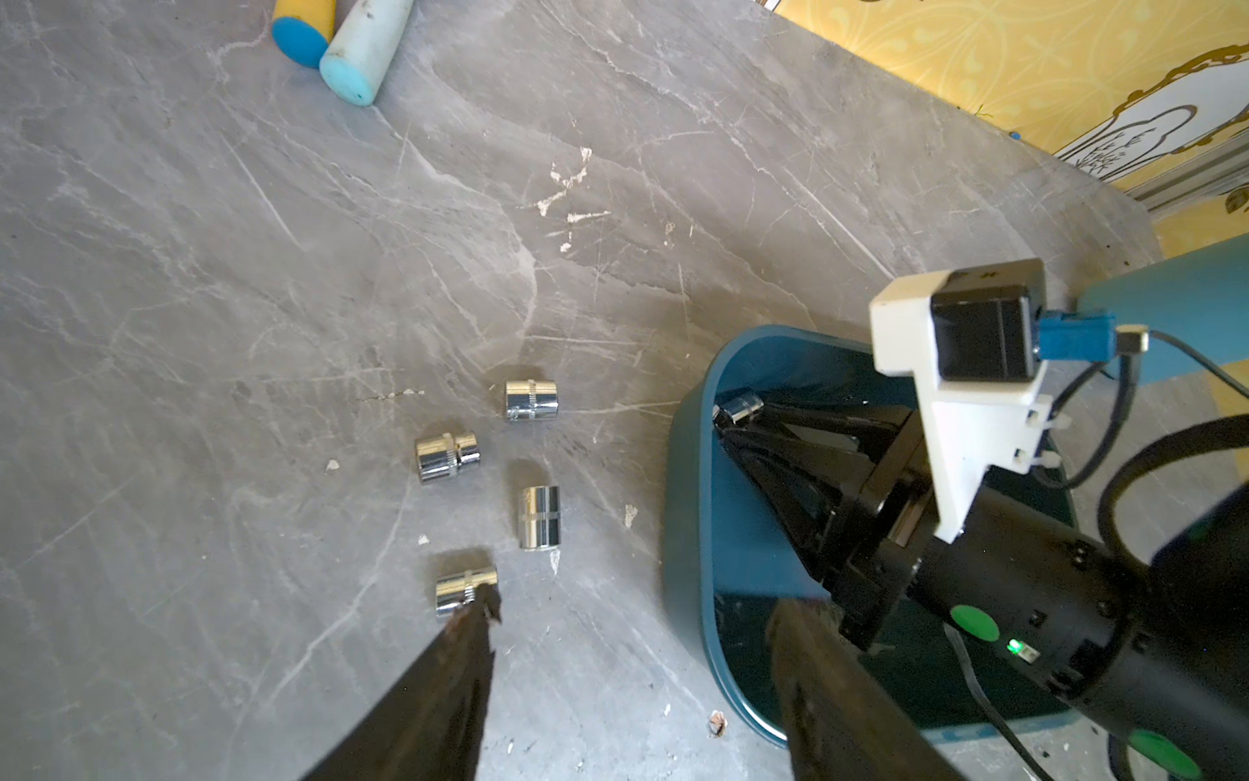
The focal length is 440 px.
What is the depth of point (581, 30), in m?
0.31
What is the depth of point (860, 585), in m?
0.17
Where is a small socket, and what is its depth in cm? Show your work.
Position in the image: (531, 397)
Edge pixels: (505, 401), (557, 398)
Size in the image = sqrt((557 - 505)**2 + (401 - 398)**2) = 52 px
True size ~ 2.5 cm
Depth = focal length * true size / size in the image = 440 * 2.5 / 52 = 21.2 cm
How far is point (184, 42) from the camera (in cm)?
21.5
